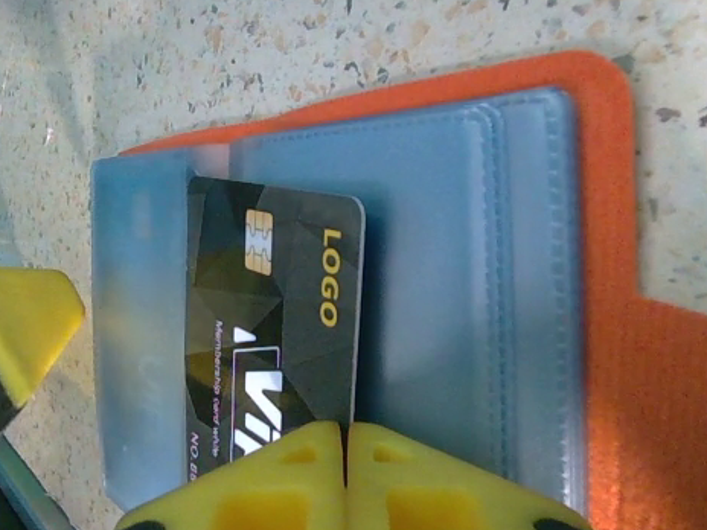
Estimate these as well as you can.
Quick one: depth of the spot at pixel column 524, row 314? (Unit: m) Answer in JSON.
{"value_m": 0.077}
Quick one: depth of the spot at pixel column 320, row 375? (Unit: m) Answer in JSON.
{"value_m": 0.097}
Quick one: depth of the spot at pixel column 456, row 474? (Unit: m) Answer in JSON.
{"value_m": 0.075}
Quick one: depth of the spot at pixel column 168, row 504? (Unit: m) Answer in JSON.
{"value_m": 0.068}
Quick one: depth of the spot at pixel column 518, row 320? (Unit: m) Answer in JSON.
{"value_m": 0.077}
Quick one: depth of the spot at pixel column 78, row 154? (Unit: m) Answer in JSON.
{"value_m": 0.201}
